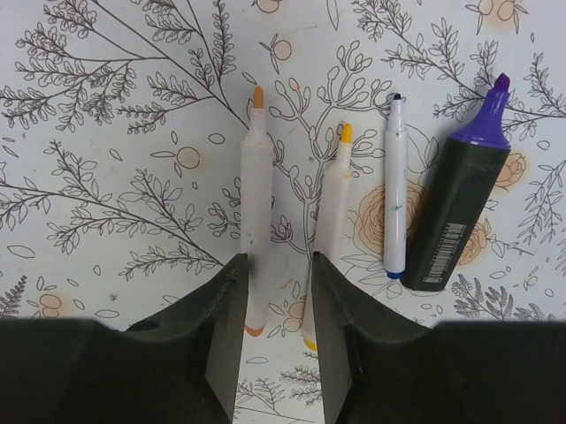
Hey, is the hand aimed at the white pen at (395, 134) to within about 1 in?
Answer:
no
